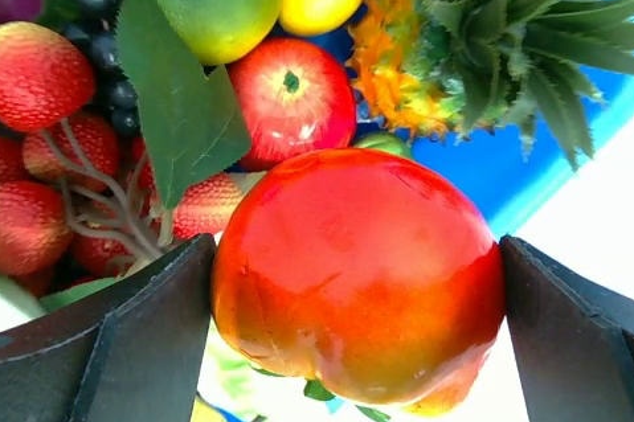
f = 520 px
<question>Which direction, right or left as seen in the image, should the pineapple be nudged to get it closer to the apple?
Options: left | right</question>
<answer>left</answer>
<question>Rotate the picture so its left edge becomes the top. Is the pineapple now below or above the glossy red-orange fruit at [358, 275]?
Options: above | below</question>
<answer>below</answer>
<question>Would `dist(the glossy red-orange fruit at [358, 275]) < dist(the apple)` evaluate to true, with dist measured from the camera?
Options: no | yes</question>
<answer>yes</answer>
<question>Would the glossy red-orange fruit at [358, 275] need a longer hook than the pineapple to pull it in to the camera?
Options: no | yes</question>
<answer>no</answer>
